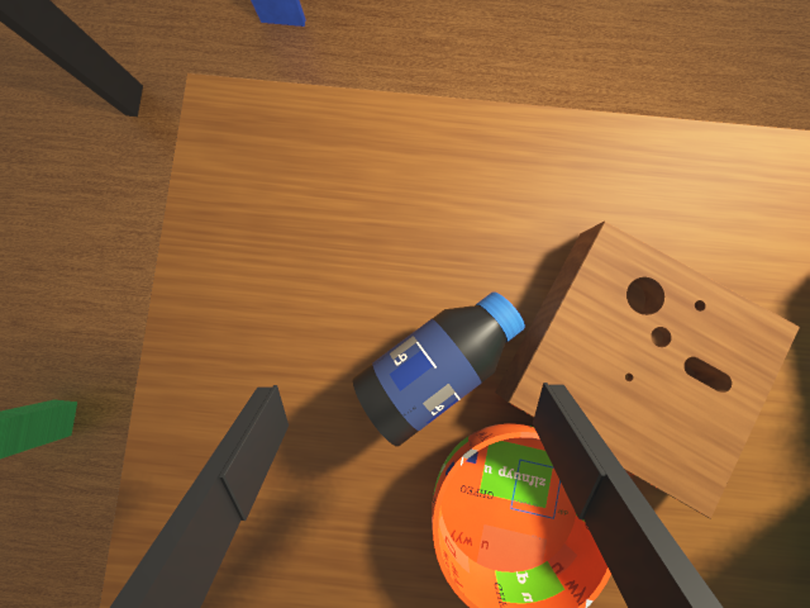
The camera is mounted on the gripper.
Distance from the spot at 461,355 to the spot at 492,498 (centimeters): 11.3
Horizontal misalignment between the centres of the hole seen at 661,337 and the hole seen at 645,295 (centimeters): 2.7
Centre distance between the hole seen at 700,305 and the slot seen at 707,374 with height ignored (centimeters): 4.3
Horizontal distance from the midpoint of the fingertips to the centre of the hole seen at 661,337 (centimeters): 16.0
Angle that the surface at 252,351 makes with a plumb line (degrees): 90
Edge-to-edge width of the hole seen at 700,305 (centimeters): 0.7
